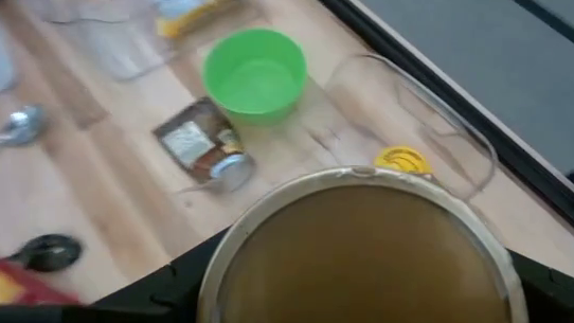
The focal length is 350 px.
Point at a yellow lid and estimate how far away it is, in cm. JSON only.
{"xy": [401, 158], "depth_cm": 28.4}
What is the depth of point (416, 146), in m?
0.415
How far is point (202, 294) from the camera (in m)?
0.066
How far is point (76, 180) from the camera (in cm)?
38.8
